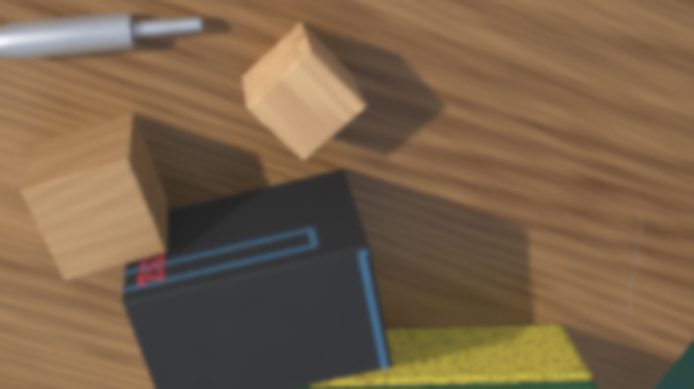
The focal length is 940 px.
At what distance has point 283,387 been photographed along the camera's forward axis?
24.9 cm

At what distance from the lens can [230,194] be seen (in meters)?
0.268

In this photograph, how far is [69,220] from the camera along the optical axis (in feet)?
0.761

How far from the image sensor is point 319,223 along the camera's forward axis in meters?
0.245

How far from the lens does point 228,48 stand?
0.247 meters

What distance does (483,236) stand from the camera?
0.288 metres
